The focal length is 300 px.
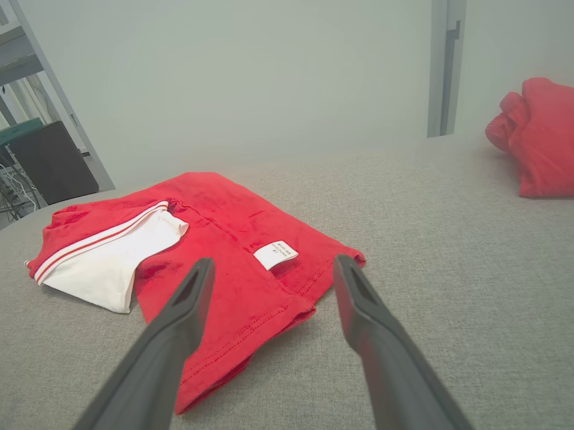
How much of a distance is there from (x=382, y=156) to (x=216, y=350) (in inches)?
14.26

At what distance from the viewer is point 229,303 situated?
203 mm

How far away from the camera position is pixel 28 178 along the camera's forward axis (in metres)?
1.312

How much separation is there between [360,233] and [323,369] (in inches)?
5.16

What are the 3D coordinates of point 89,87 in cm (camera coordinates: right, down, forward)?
(-53.8, -34.8, 79.4)

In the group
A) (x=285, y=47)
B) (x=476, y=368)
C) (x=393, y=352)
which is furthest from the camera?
(x=285, y=47)

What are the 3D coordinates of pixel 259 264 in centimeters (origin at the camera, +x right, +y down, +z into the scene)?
(-2.2, 4.0, 23.5)

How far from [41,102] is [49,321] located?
3400 mm

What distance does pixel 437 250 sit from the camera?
0.243 meters

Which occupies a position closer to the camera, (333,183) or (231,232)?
(231,232)

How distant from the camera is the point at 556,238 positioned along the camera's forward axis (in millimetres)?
234

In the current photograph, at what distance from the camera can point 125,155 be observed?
89.1cm

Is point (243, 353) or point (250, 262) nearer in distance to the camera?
point (243, 353)

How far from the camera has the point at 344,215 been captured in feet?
1.004

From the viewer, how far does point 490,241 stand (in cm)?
24.2

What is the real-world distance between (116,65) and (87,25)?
0.337 ft

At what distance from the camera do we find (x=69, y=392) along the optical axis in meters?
0.203

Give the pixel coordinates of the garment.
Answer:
(222,263)
